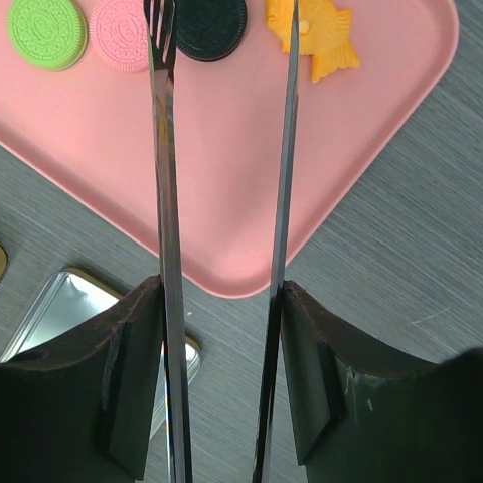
fingertips—the pink tray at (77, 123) distance?

roughly 16.1 cm

I need the approach-axis distance from the fingertips to the black round cookie.

roughly 14.9 cm

Where is the black round cookie left-right relative to the gripper fingers, and how far?

left: 0.8 cm

